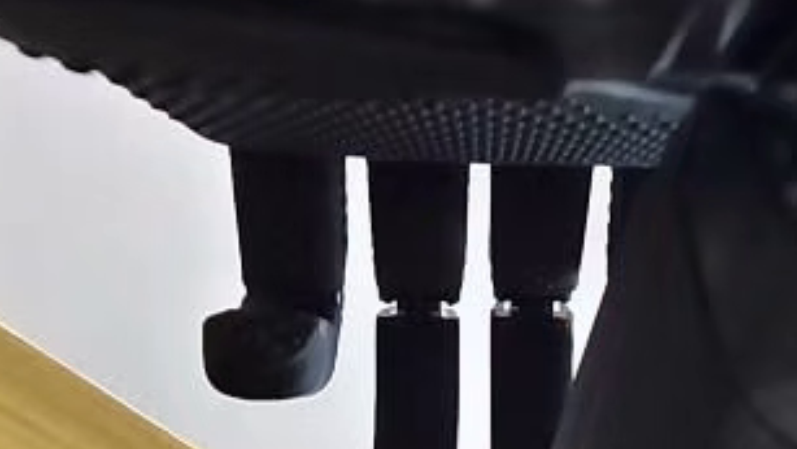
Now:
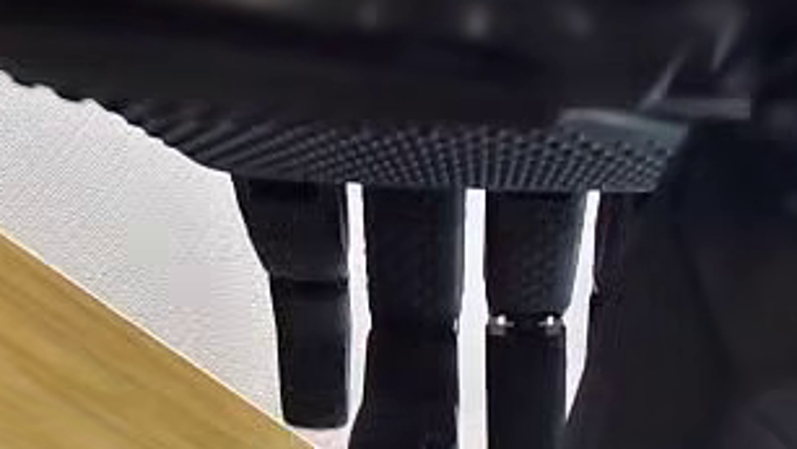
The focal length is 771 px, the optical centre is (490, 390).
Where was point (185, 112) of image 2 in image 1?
on the gripper
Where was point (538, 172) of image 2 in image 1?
on the gripper
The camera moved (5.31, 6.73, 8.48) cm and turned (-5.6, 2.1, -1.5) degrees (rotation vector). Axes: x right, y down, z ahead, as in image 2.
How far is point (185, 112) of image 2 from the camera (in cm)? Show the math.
In image 1: it moves with the camera, so can't triangulate
Depth ≈ 6.1 cm
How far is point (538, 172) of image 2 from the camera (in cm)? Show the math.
In image 1: it moves with the camera, so can't triangulate
Depth ≈ 6.8 cm
